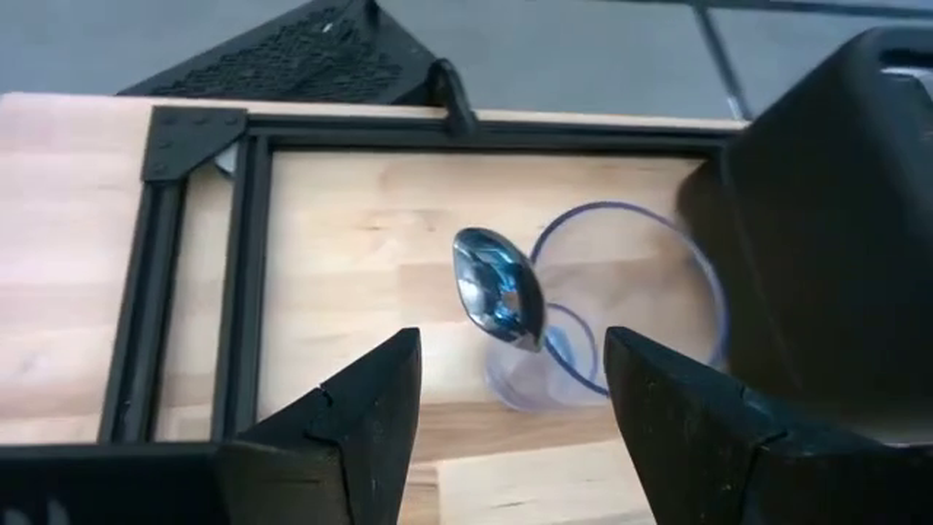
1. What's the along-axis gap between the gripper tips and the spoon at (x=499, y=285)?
59 millimetres
